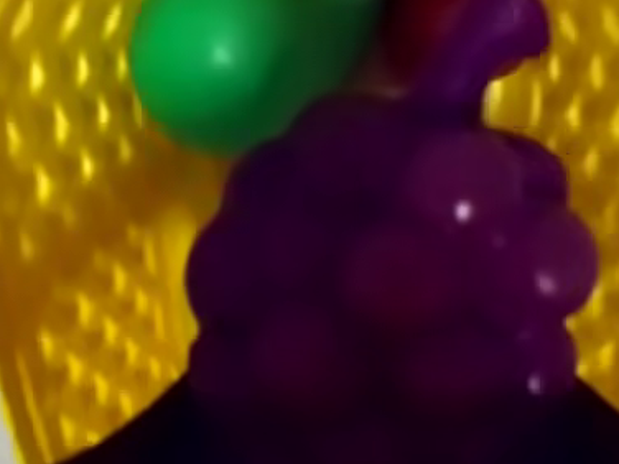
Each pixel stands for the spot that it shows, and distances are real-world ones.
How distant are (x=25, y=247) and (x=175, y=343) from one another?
8.8 cm

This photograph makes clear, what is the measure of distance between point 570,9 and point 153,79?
0.128 metres

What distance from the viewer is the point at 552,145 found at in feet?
0.693

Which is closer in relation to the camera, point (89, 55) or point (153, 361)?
point (89, 55)

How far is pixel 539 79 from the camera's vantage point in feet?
0.698

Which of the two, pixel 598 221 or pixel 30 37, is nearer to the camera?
pixel 30 37

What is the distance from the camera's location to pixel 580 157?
0.644ft

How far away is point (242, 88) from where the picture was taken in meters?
0.173

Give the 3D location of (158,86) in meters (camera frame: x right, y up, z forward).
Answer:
(-0.044, 0.041, 0.176)

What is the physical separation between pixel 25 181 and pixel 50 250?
0.075ft

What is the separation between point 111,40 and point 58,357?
91 mm

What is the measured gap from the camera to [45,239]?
6.53 inches

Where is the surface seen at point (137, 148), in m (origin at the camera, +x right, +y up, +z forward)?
(-0.058, 0.027, 0.208)

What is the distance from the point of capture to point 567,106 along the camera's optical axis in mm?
201

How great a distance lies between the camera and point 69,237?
178mm

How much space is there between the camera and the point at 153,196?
22.4 cm

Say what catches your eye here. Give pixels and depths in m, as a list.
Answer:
- green pear (234, 48): 0.167 m
- small red fruit (430, 2): 0.180 m
- yellow basket (43, 247): 0.165 m
